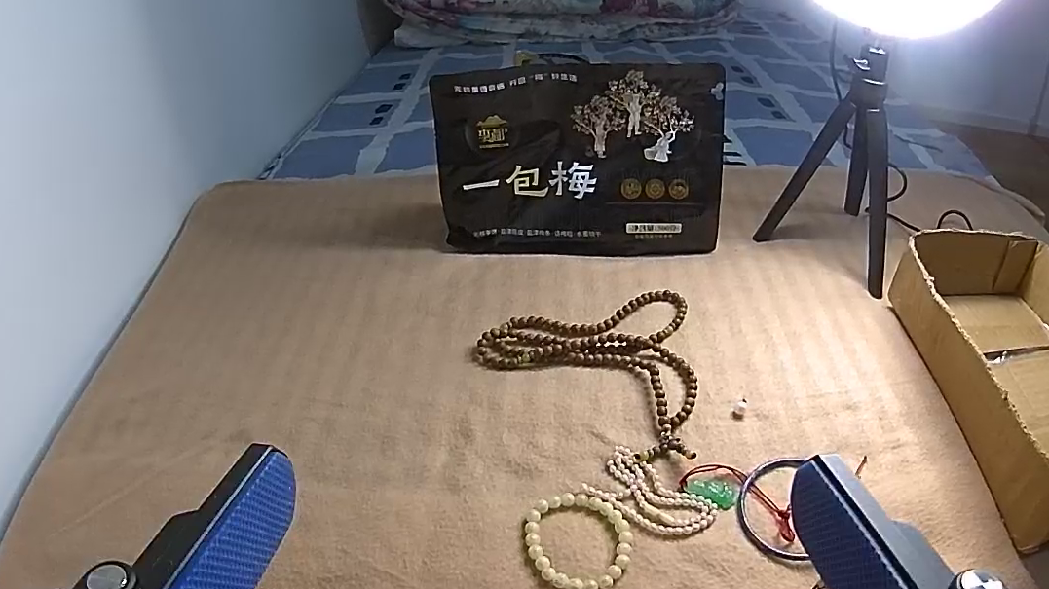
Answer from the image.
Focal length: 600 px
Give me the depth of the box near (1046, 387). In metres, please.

The box near (1046, 387) sits 0.336 m from the camera.

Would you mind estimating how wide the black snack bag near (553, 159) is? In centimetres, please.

Width-wise, the black snack bag near (553, 159) comes in at 15.8 cm.

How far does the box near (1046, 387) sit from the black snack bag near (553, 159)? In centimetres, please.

Measured point to point, the black snack bag near (553, 159) and the box near (1046, 387) are 45.0 cm apart.

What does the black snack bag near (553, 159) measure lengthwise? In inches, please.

The length of the black snack bag near (553, 159) is about 9.2 in.

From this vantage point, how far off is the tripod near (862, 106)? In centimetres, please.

From the lens, the tripod near (862, 106) is about 42.3 cm away.

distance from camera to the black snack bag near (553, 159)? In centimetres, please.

The estimated depth of the black snack bag near (553, 159) from the camera is 48.5 cm.

